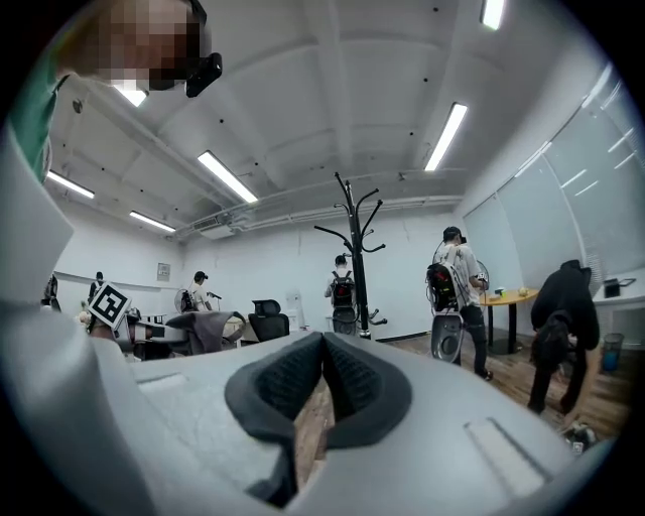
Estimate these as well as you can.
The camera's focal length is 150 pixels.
Q: Is pixel column 370, row 125 nearer to the camera than the coat rack near column 357, row 252, or the other way round?
a. pixel column 370, row 125 b. the coat rack near column 357, row 252
A: b
Q: Is pixel column 227, row 276 nearer to the camera than pixel column 264, row 174, or the other way round?
a. pixel column 227, row 276 b. pixel column 264, row 174
A: b
Q: Is pixel column 382, row 136 nearer to the camera than pixel column 289, row 285, or the other way round?
a. pixel column 382, row 136 b. pixel column 289, row 285
A: a
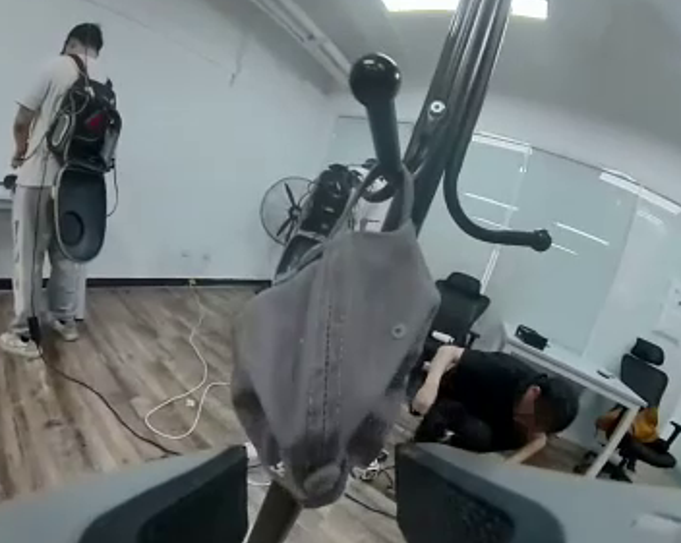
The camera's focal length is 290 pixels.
Q: Is pixel column 511, row 165 nearer to the camera than pixel column 107, row 101, or the other way round?
a. pixel column 511, row 165 b. pixel column 107, row 101
A: b
Q: Is pixel column 184, row 412 nearer to the camera than pixel column 575, row 203, or the other way round?
a. pixel column 575, row 203 b. pixel column 184, row 412
A: b
Q: Is pixel column 463, row 256 nearer to the camera than pixel column 248, row 288, or the other way round?
a. pixel column 248, row 288 b. pixel column 463, row 256
A: b
